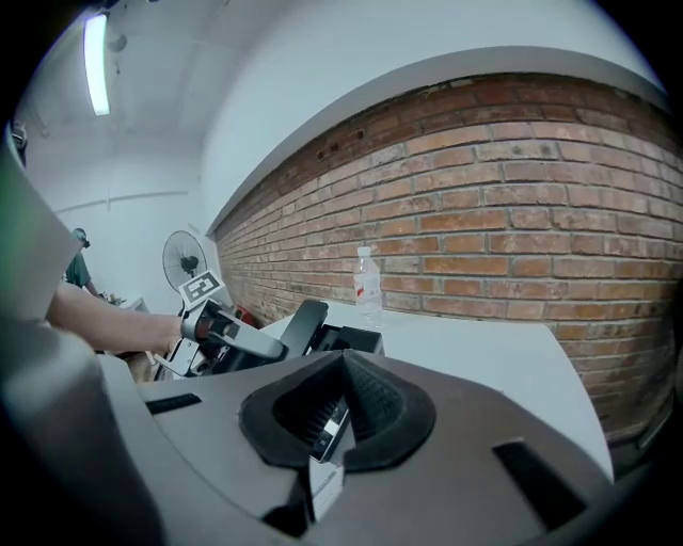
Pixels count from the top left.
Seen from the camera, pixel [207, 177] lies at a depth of 1506 mm.
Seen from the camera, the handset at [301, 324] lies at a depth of 221 mm.
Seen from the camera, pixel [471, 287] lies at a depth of 373 mm.
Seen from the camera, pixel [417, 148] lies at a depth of 378 mm.
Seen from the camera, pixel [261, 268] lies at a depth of 1125 mm.
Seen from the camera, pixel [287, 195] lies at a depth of 779 mm.
